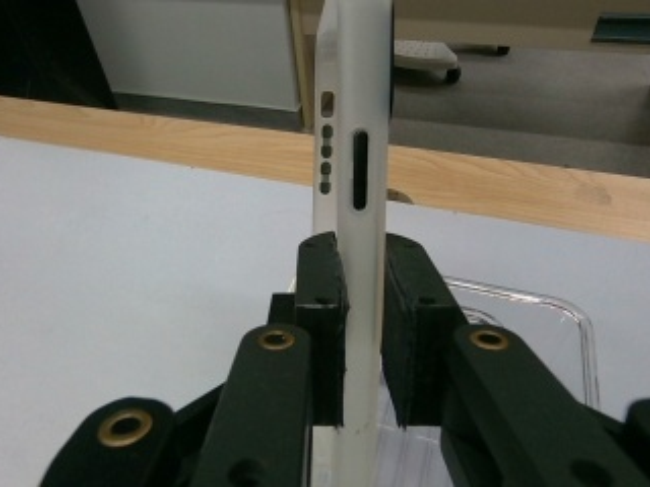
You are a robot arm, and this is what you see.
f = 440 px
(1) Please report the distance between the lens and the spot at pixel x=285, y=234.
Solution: The distance between the lens and the spot at pixel x=285, y=234 is 0.285 meters.
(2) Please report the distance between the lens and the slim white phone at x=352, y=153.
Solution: The distance between the lens and the slim white phone at x=352, y=153 is 0.077 meters.
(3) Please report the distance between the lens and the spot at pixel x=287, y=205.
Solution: The distance between the lens and the spot at pixel x=287, y=205 is 0.304 meters.
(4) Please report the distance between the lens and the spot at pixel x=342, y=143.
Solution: The distance between the lens and the spot at pixel x=342, y=143 is 0.077 meters.
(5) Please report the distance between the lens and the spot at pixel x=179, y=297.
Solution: The distance between the lens and the spot at pixel x=179, y=297 is 0.253 meters.
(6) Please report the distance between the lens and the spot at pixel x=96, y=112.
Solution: The distance between the lens and the spot at pixel x=96, y=112 is 0.464 meters.
